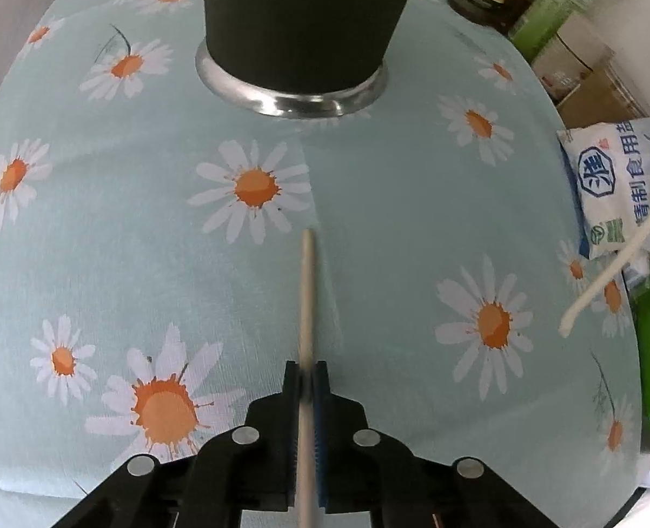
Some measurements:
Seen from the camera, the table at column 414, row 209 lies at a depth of 0.162m.
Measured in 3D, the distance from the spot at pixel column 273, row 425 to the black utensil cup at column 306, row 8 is 0.155m.
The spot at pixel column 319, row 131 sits 0.165m from the camera.
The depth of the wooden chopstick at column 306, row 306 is 0.135m.
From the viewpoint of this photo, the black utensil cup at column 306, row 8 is 0.111m away.
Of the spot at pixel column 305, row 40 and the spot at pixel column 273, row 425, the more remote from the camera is the spot at pixel column 305, row 40.
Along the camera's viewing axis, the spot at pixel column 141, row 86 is 0.156m out.
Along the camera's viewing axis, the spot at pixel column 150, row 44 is 0.169m out.
